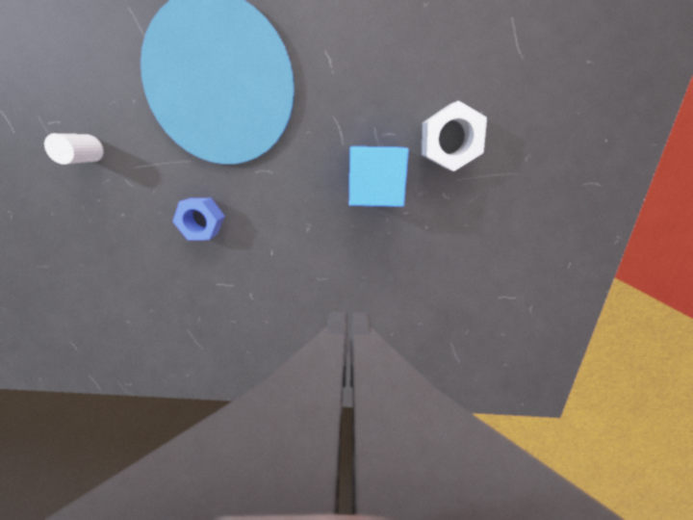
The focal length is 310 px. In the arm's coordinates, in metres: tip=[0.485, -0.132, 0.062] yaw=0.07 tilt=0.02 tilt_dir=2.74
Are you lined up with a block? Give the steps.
Block: at (377, 175)
Spot straight below the gripper: (353, 218)
Error right in the picture: about 0.013 m
Error up in the picture: about 0.032 m
Picture right, in the arm's axes = (cos(yaw), sin(yaw)) = (cos(0.07), sin(0.07)) = (0.998, 0.070)
Picture up, in the arm's axes = (-sin(yaw), cos(yaw)) = (-0.070, 0.998)
Move = error right * picture right + error up * picture up = 0.013 * (0.998, 0.070) + 0.032 * (-0.070, 0.998) = (0.011, 0.033) m
Target = tip + move = (0.485, -0.132) + (0.011, 0.033) = (0.496, -0.099) m
Distance to move = sqrt(0.011^2 + 0.033^2) = 0.035 m
Lined up (within 0.02 m)? 0.035 >= 0.02, so no
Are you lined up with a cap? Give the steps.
Cap: at (73, 148)
Spot straight below the gripper: (353, 218)
Error right in the picture: about -0.166 m
Error up in the picture: about 0.043 m
Picture right, in the arm's axes = (cos(yaw), sin(yaw)) = (cos(0.07), sin(0.07)) = (0.998, 0.070)
Picture up, in the arm's axes = (-sin(yaw), cos(yaw)) = (-0.070, 0.998)
Move = error right * picture right + error up * picture up = -0.166 * (0.998, 0.070) + 0.043 * (-0.070, 0.998) = (-0.169, 0.031) m
Target = tip + move = (0.485, -0.132) + (-0.169, 0.031) = (0.316, -0.101) m
Distance to move = sqrt((-0.169)^2 + 0.031^2) = 0.172 m
Lined up (within 0.02 m)? 0.172 >= 0.02, so no
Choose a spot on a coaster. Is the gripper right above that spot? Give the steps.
Coaster: at (218, 78)
Spot straight below the gripper: (353, 218)
Error right in the picture: about -0.082 m
Error up in the picture: about 0.083 m
Picture right, in the arm's axes = (cos(yaw), sin(yaw)) = (cos(0.07), sin(0.07)) = (0.998, 0.070)
Picture up, in the arm's axes = (-sin(yaw), cos(yaw)) = (-0.070, 0.998)
Move = error right * picture right + error up * picture up = -0.082 * (0.998, 0.070) + 0.083 * (-0.070, 0.998) = (-0.088, 0.077) m
Target = tip + move = (0.485, -0.132) + (-0.088, 0.077) = (0.397, -0.055) m
Distance to move = sqrt((-0.088)^2 + 0.077^2) = 0.117 m
Lined up (within 0.02 m)? 0.117 >= 0.02, so no
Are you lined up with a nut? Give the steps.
Nut: at (471, 139)
Spot straight below the gripper: (353, 218)
Error right in the picture: about 0.068 m
Error up in the picture: about 0.052 m
Picture right, in the arm's axes = (cos(yaw), sin(yaw)) = (cos(0.07), sin(0.07)) = (0.998, 0.070)
Picture up, in the arm's axes = (-sin(yaw), cos(yaw)) = (-0.070, 0.998)
Move = error right * picture right + error up * picture up = 0.068 * (0.998, 0.070) + 0.052 * (-0.070, 0.998) = (0.064, 0.057) m
Target = tip + move = (0.485, -0.132) + (0.064, 0.057) = (0.549, -0.075) m
Distance to move = sqrt(0.064^2 + 0.057^2) = 0.086 m
Lined up (within 0.02 m)? 0.086 >= 0.02, so no
